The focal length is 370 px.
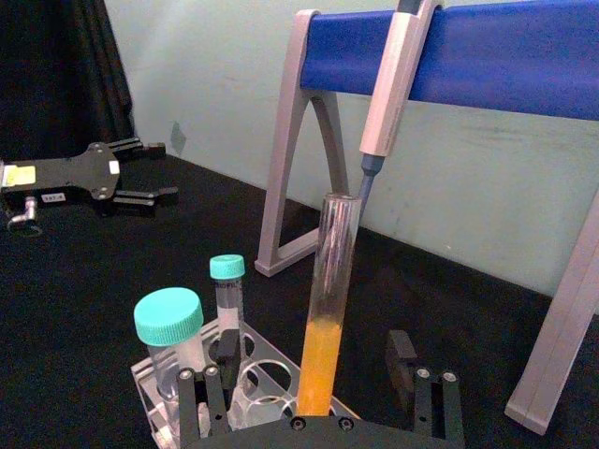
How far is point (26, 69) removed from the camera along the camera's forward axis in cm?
79.7

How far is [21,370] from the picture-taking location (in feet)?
1.008

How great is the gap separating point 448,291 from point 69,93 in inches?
36.61

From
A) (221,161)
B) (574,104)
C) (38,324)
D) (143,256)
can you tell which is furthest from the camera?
(221,161)

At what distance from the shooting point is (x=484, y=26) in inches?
9.82

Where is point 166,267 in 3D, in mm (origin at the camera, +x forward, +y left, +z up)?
(443, 158, -52)

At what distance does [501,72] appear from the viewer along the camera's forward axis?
0.245 m

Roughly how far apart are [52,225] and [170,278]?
0.852 feet

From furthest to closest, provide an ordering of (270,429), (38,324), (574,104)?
(38,324) → (574,104) → (270,429)

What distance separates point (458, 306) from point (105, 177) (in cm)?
37.6

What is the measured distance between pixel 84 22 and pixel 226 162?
0.477m

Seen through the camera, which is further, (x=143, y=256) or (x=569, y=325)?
(x=143, y=256)

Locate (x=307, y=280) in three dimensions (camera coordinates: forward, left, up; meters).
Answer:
(0.423, -0.012, -0.064)

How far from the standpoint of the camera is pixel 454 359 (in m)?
0.315

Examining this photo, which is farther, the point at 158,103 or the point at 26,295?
the point at 158,103

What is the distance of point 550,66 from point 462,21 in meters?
0.069

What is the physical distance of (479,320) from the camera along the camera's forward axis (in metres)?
0.358

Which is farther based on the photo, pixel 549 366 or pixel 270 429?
pixel 549 366

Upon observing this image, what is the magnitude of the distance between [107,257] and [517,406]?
458 millimetres

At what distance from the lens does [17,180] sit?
0.331m

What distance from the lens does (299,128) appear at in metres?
0.386

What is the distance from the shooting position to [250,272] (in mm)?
436

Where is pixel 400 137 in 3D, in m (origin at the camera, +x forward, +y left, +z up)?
(0.451, -0.126, 0.108)
